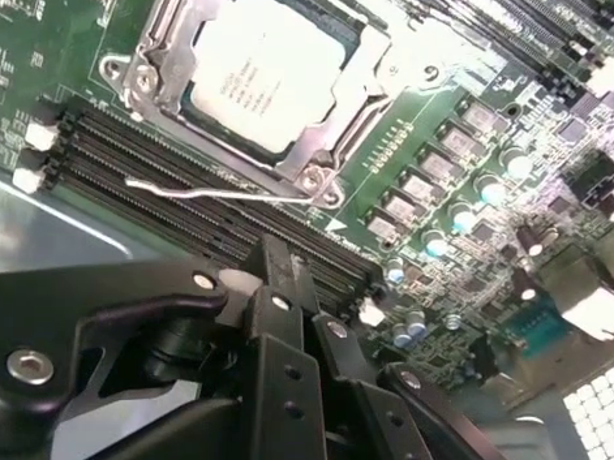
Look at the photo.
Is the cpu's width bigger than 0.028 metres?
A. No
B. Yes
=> B
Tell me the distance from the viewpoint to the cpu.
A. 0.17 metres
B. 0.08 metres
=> A
